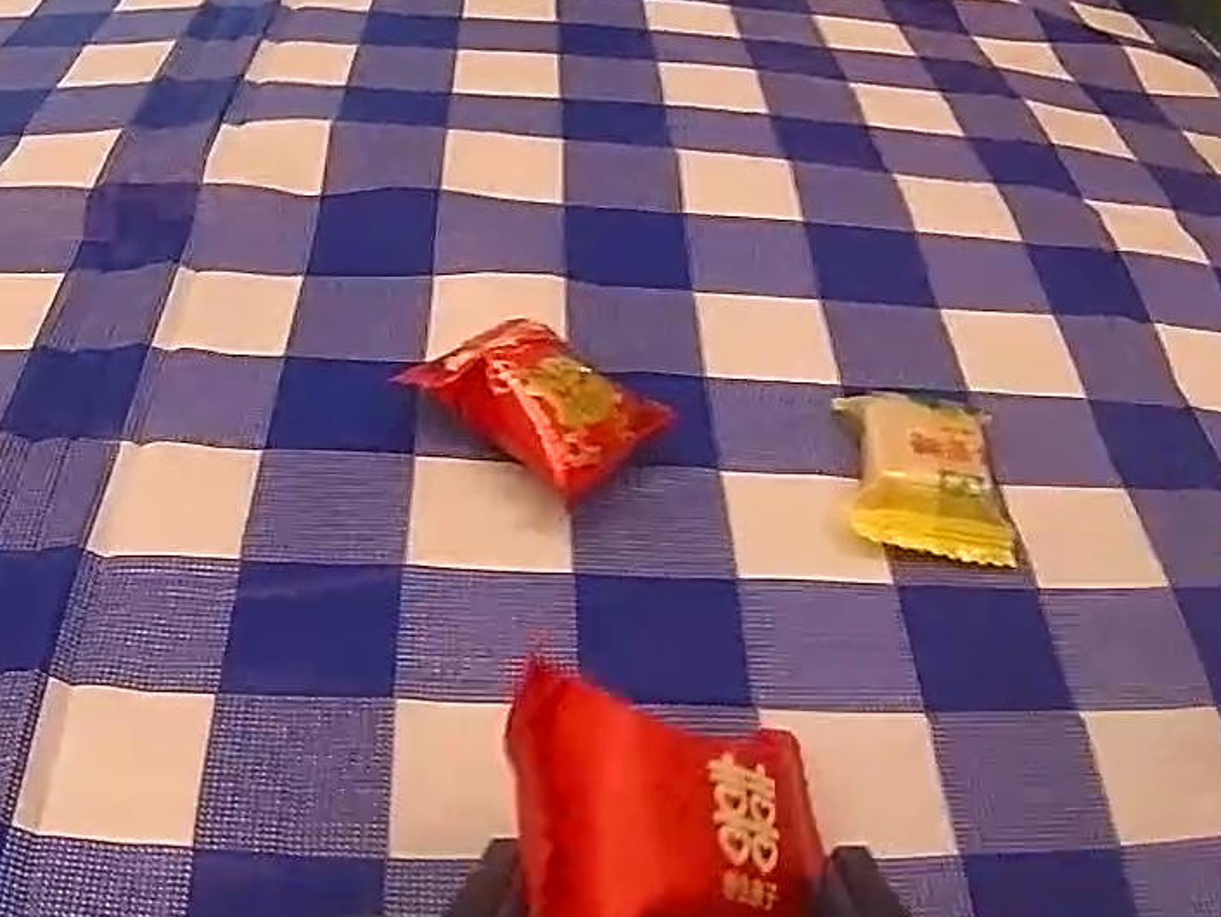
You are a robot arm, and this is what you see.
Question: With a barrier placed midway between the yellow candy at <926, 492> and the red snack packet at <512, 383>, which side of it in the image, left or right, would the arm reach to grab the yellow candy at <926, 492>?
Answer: Right

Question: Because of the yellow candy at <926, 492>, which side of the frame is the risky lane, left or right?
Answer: Right

